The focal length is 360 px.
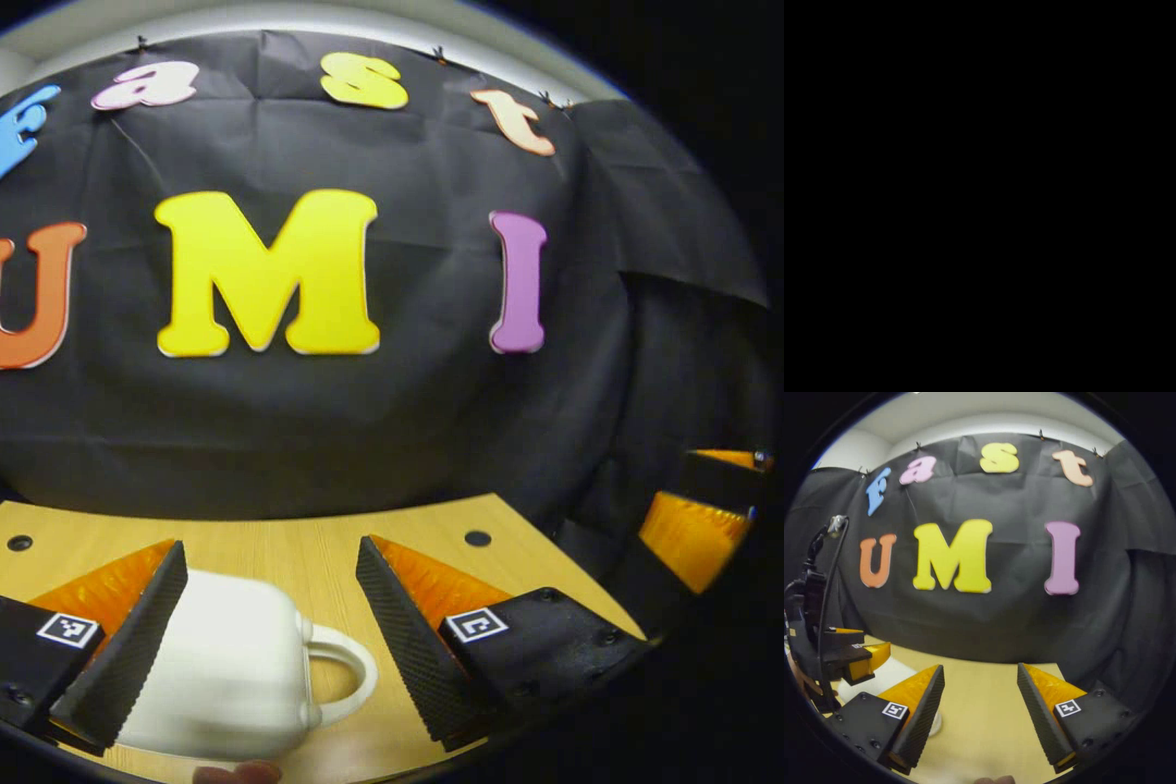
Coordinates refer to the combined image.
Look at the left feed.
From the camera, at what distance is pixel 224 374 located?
46.7cm

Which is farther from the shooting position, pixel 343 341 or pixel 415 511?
pixel 415 511

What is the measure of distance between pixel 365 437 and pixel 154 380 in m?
0.360

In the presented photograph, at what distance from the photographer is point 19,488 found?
34.4cm

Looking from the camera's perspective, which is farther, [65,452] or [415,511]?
[415,511]

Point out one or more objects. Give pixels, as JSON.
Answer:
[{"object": "white suitcase", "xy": [224, 681]}]

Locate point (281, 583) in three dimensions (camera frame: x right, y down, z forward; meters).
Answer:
(-0.136, 0.316, 0.411)

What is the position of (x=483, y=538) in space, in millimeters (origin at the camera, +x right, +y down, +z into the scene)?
(188, 292, 569)

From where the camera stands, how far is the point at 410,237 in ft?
1.718

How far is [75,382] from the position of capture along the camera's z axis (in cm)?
37.5

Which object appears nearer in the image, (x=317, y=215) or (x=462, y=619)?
(x=462, y=619)

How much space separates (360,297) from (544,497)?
0.702 m

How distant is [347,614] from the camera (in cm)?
37.3

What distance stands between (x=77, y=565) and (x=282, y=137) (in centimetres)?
86.2

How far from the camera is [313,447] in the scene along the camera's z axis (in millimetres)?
547

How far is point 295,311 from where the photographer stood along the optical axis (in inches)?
19.09

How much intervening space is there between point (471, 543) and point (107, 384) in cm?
68.8

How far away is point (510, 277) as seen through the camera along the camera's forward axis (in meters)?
0.605
